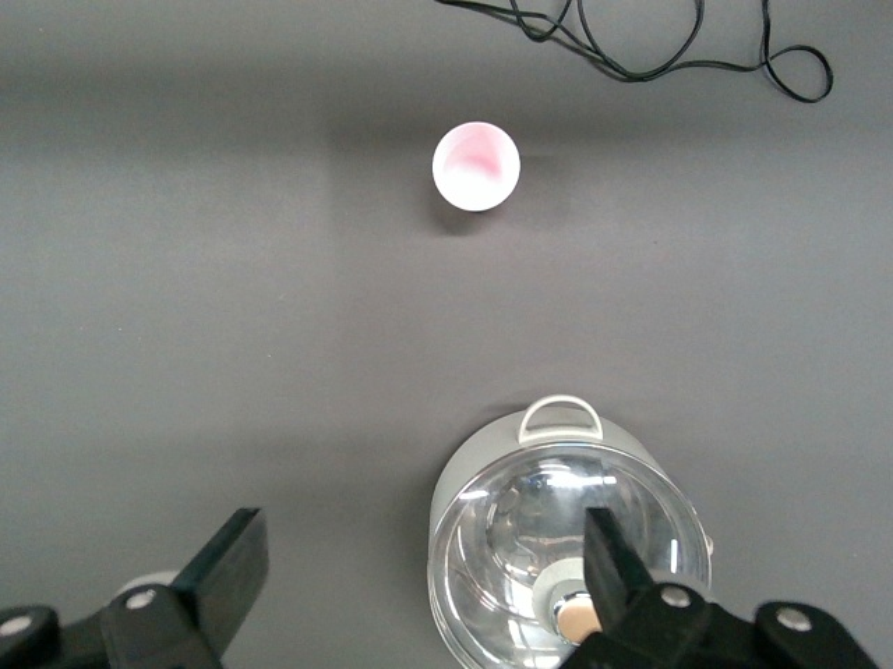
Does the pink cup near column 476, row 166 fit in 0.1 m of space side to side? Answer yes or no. yes
